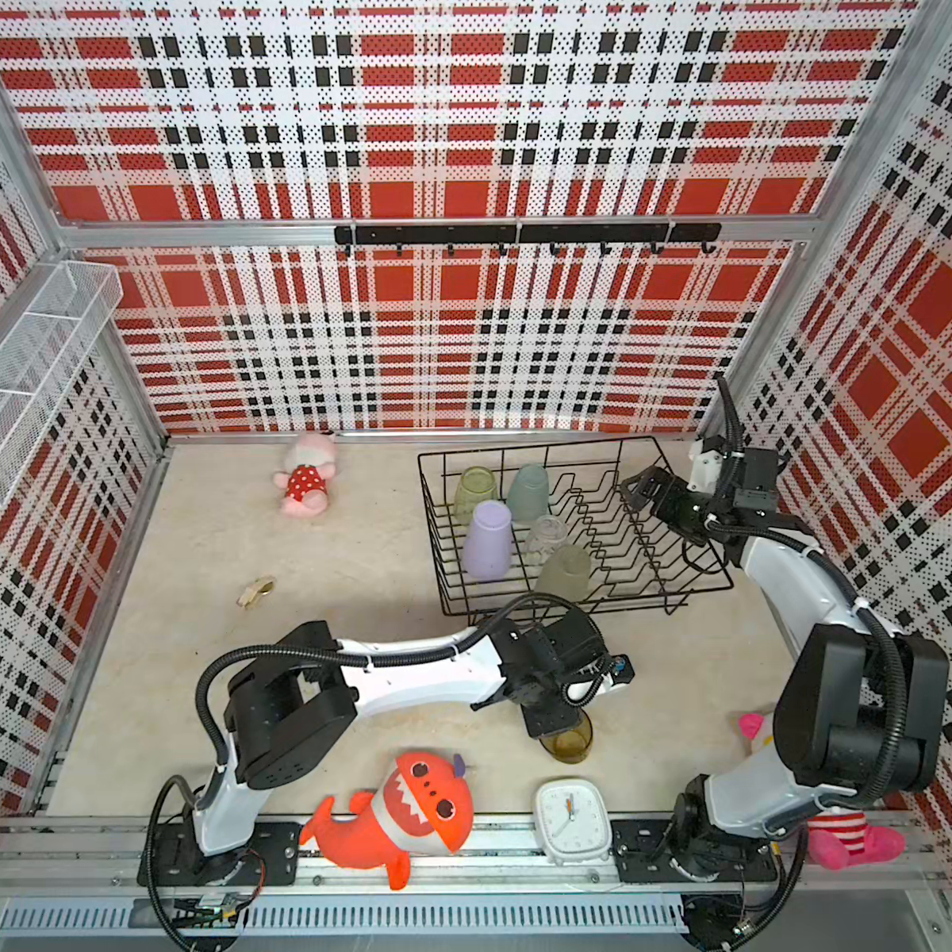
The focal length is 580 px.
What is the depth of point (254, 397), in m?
1.211
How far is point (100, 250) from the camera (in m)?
0.953
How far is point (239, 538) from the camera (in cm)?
108.4
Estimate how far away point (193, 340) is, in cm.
109.5
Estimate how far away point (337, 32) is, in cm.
73.0
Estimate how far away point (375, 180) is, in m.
0.869
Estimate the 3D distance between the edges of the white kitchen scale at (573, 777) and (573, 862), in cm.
9.8
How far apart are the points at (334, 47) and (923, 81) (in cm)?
75.9
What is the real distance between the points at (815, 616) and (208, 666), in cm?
51.8
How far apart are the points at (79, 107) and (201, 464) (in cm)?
62.2
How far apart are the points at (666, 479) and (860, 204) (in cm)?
51.1
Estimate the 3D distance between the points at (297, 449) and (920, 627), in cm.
98.6
